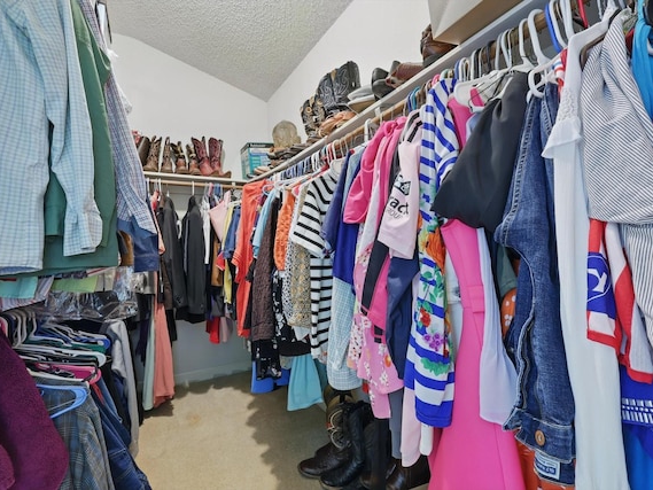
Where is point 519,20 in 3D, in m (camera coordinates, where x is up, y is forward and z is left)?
(0.52, 0.74, -0.45)

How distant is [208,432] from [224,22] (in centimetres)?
265

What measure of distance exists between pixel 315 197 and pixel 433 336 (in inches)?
26.4

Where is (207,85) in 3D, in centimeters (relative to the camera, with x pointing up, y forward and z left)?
(145, 279, 109)

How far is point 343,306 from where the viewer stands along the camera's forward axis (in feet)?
3.31

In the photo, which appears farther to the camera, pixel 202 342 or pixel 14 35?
pixel 202 342

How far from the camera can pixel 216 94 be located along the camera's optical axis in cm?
283

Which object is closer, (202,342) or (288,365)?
(288,365)

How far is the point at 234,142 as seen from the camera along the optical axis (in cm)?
292

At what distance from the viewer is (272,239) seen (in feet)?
4.73

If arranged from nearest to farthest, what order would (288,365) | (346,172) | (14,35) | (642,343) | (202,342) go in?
1. (642,343)
2. (14,35)
3. (346,172)
4. (288,365)
5. (202,342)

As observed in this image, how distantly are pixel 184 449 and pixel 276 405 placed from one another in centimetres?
63

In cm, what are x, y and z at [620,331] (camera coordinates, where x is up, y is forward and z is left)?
(-12, 45, -42)

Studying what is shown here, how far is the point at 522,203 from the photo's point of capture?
53 centimetres

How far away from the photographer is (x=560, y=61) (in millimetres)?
549

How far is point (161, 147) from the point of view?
2.50 meters

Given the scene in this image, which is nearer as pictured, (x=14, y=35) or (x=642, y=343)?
(x=642, y=343)

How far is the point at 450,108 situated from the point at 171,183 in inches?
90.0

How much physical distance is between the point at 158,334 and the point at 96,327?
0.81 m

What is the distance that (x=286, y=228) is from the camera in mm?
1329

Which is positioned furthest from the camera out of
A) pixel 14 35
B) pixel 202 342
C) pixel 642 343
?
pixel 202 342

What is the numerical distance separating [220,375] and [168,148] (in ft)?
6.62

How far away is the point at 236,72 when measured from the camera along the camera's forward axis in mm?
2654
